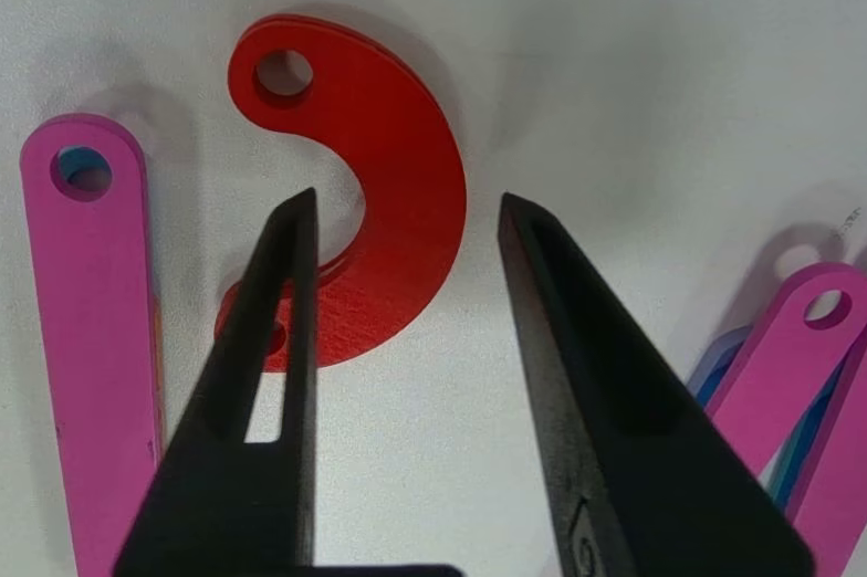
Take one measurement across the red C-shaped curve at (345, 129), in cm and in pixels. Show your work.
Physical size ≈ 6.0 cm
Edges: (309, 18), (409, 322)
Apparent size = √((409 - 309)² + (322 - 18)²) = 320 px
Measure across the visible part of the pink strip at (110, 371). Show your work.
Physical size ≈ 2.1 cm
Edges: (48, 378), (156, 366)
Apparent size = √((156 - 48)² + (378 - 366)²) = 109 px
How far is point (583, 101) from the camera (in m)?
0.129
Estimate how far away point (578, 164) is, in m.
0.134
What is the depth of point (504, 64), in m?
0.125
